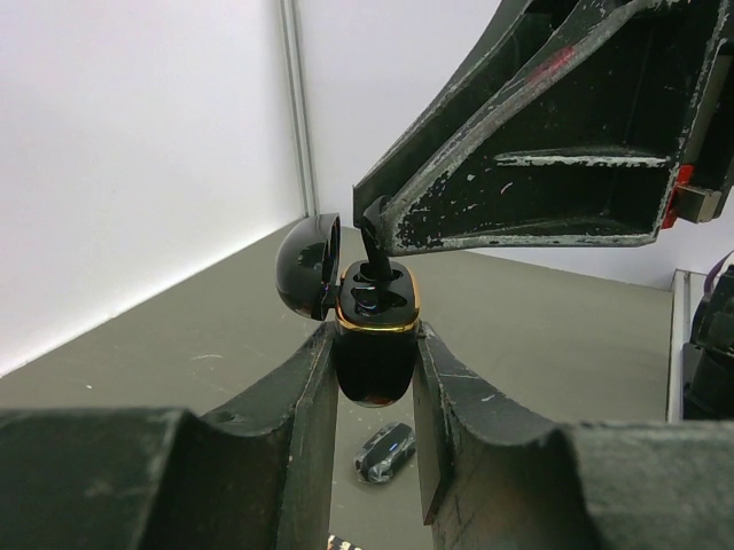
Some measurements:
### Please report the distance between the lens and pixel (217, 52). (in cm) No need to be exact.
76 cm.

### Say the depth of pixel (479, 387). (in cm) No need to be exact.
9 cm.

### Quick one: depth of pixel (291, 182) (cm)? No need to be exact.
98 cm.

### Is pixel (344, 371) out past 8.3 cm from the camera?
Yes.

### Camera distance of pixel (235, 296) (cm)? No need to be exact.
71 cm.

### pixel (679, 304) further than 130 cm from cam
No.

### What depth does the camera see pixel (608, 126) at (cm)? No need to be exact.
12 cm.

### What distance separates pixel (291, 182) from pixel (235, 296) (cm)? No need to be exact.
37 cm.

